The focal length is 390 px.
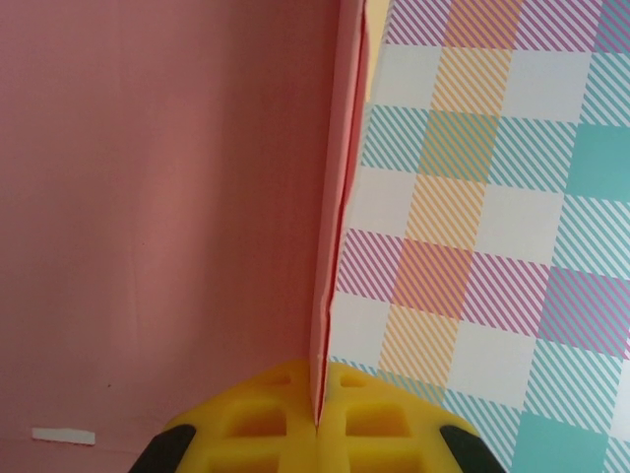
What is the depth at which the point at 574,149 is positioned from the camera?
0.461 m

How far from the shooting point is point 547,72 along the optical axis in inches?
18.72

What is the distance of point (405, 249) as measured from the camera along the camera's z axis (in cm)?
50.9

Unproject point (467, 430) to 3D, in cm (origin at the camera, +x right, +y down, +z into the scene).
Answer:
(2.5, 3.1, 6.2)

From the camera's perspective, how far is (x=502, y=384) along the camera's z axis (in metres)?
0.465

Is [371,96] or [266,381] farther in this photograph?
[371,96]

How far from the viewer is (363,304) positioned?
52.0cm

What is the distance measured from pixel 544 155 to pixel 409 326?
269mm

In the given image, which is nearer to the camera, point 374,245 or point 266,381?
point 266,381

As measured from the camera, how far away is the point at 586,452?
1.431 feet

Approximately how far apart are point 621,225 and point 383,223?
0.272m

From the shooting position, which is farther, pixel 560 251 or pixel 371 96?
pixel 371 96

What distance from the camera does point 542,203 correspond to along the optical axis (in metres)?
0.466

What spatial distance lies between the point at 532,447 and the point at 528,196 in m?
0.299

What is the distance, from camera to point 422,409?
0.067 m

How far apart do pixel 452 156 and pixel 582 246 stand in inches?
7.31

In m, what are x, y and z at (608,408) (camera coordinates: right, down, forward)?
(0.337, 0.192, 0.433)

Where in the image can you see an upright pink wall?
[335,197]
